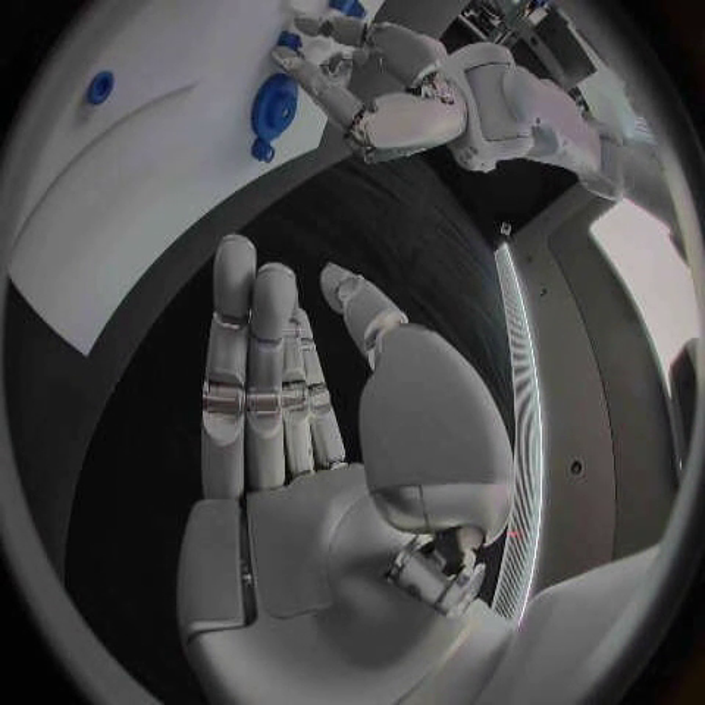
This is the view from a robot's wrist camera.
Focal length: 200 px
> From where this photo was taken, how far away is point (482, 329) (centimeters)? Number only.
130.2
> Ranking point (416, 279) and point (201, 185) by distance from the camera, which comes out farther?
point (416, 279)
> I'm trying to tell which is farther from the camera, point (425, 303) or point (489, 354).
point (489, 354)
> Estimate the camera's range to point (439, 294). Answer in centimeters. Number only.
113.8
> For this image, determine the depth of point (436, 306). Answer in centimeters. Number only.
109.0
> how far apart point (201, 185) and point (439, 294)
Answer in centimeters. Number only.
125.3
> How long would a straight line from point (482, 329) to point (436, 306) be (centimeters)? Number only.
55.7
